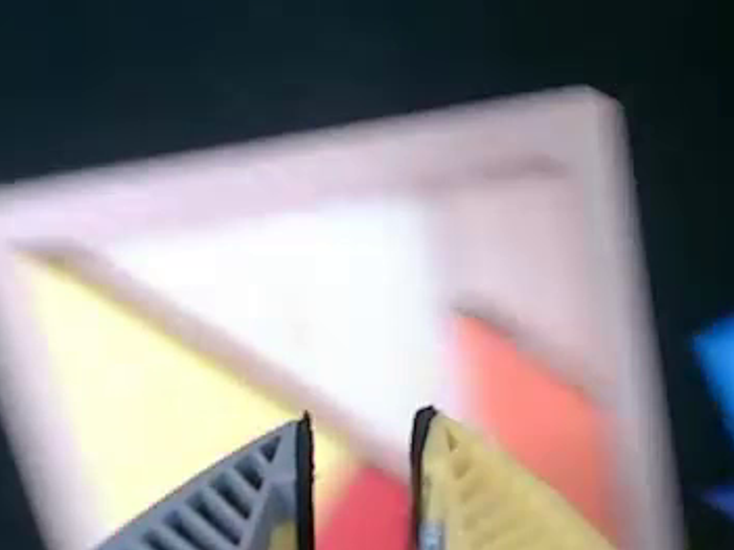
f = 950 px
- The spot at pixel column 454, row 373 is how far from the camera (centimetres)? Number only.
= 18.8
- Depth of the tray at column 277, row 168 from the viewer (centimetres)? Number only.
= 17.6
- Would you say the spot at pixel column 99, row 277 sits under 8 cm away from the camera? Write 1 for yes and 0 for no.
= 0
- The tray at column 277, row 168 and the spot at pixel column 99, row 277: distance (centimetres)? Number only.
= 3.9
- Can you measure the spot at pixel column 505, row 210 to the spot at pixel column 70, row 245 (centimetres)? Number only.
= 8.2
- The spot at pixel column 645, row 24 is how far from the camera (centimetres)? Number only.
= 17.8
